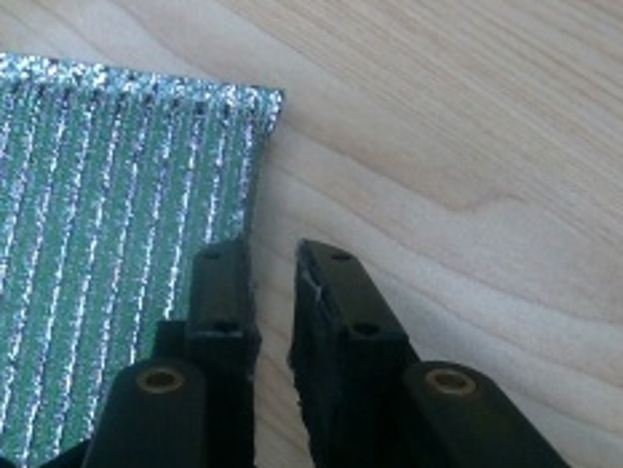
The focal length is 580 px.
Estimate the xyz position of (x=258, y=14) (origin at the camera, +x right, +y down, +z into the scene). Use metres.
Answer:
(-0.015, -0.059, 0.160)

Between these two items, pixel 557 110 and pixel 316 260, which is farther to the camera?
pixel 557 110

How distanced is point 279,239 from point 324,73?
0.155 ft

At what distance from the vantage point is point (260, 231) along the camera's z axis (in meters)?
0.145

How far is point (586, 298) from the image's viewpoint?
0.514 ft

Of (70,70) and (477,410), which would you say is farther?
(70,70)

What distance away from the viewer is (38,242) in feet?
0.402

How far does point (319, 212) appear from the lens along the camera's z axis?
149 millimetres

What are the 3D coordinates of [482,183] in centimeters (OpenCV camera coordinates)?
(4.3, -1.3, 15.9)

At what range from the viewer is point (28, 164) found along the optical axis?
0.132 m

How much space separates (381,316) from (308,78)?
9.3 cm

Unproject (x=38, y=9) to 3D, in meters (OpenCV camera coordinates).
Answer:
(-0.073, -0.061, 0.149)

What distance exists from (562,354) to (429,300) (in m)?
0.035

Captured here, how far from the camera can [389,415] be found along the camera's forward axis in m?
0.078

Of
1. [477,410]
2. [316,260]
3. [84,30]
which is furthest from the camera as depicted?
[84,30]

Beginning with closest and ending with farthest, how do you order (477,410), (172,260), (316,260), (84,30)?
(477,410) → (316,260) → (172,260) → (84,30)

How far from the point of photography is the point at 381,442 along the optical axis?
7.9cm

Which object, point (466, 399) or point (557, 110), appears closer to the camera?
point (466, 399)

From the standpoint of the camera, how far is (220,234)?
13.2 cm

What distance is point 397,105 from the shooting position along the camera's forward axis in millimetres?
161

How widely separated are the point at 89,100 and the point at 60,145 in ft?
0.048

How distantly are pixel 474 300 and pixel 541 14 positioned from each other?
84 millimetres

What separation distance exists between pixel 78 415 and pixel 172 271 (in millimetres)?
35
